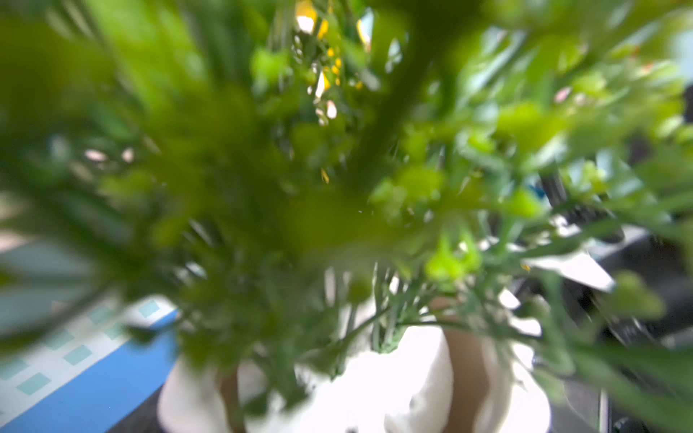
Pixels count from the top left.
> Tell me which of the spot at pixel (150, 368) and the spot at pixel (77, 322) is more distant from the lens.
spot at pixel (77, 322)
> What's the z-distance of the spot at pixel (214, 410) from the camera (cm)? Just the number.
6.3
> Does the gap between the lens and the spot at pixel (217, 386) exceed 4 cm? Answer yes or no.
Yes
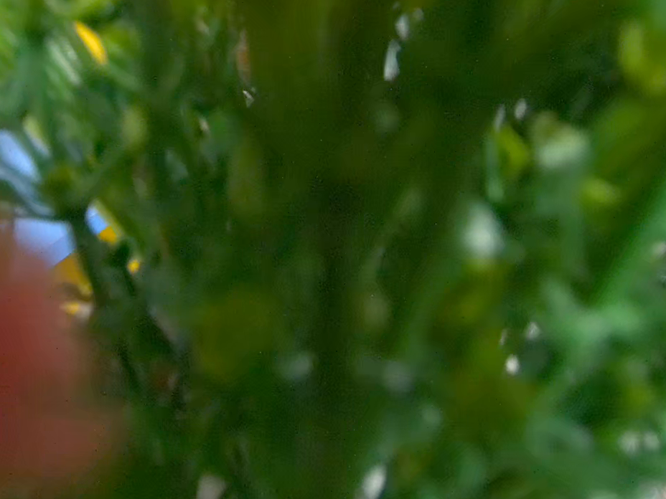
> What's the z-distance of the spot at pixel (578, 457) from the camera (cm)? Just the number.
7.8
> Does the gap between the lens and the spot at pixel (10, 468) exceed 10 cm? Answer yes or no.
No
